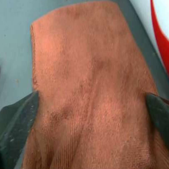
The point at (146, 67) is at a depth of fifteen centimetres.
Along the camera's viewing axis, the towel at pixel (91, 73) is fourteen centimetres out.
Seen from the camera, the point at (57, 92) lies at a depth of thirteen centimetres.
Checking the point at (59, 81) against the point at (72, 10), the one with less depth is the point at (59, 81).
